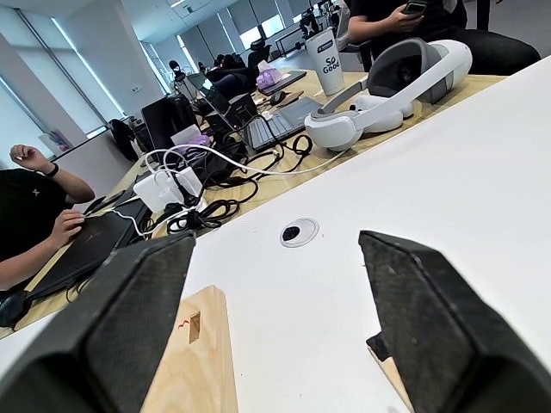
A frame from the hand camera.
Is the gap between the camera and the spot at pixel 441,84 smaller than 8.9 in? no
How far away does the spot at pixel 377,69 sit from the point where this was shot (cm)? 53.6 cm
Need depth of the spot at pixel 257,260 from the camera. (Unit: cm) 35.3 cm
